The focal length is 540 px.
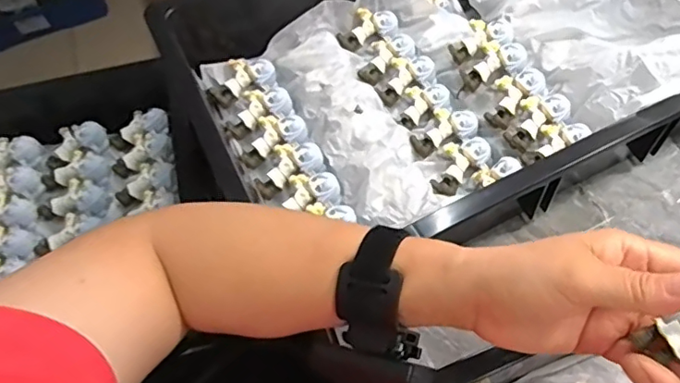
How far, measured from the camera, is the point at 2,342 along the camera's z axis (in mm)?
254

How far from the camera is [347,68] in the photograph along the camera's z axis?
20.25 inches

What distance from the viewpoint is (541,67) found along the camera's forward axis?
1.514ft

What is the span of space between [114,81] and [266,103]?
210 millimetres

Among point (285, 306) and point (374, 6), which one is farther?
point (374, 6)

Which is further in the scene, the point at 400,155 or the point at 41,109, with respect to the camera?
the point at 41,109

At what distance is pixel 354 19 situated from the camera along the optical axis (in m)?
0.55

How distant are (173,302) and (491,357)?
18.1 centimetres

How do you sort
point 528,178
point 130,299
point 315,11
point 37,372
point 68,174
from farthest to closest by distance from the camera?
point 68,174
point 315,11
point 528,178
point 130,299
point 37,372

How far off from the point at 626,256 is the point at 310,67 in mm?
352

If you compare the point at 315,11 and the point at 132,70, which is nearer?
the point at 315,11

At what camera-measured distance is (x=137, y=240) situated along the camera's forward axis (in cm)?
31.5

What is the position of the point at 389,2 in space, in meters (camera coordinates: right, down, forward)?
(0.053, -0.185, 0.543)

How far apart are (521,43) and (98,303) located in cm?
38.1

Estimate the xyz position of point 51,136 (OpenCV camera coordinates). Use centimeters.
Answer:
(-29.8, -5.7, 66.7)

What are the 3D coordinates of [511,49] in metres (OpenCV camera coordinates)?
(0.151, -0.124, 0.457)

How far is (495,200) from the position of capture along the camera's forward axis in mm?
363

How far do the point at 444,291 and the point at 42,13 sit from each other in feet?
6.55

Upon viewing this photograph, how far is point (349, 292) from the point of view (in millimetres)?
282

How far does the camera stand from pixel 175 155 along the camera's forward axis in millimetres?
605

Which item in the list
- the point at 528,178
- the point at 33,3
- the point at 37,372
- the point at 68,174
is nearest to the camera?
the point at 37,372

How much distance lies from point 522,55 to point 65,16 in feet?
6.03

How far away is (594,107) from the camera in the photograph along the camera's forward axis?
41.4 cm
